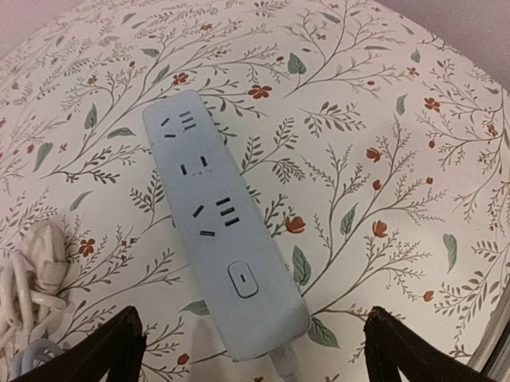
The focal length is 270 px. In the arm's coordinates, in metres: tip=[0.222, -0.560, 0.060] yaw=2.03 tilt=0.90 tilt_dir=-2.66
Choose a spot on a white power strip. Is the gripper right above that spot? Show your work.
White power strip: at (257, 306)
Spot straight below the gripper: (254, 324)
Error right in the picture: about 0.001 m
Error up in the picture: about 0.009 m
Picture right, in the arm's axes = (cos(yaw), sin(yaw)) = (cos(2.03), sin(2.03)) = (-0.443, 0.896)
Picture up, in the arm's axes = (-sin(yaw), cos(yaw)) = (-0.896, -0.443)
Move = error right * picture right + error up * picture up = 0.001 * (-0.443, 0.896) + 0.009 * (-0.896, -0.443) = (-0.009, -0.003) m
New position = tip + move = (0.222, -0.560) + (-0.009, -0.003) = (0.213, -0.563) m
Length of the move = sqrt((-0.009)^2 + (-0.003)^2) = 0.009 m
Lined up (within 0.02 m)? 0.009 < 0.02, so yes
